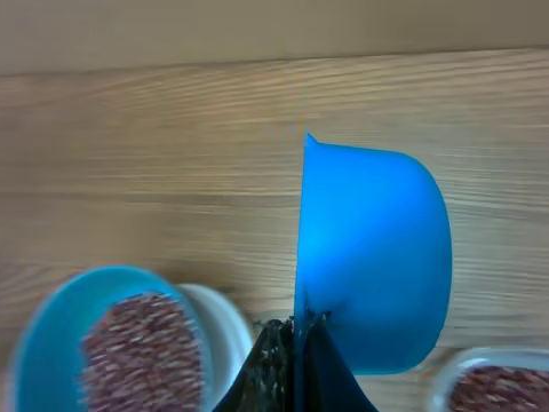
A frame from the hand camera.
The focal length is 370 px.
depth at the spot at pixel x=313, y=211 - 10 cm.
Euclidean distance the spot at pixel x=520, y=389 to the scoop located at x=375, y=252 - 24 cm.
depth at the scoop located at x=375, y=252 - 10 cm.
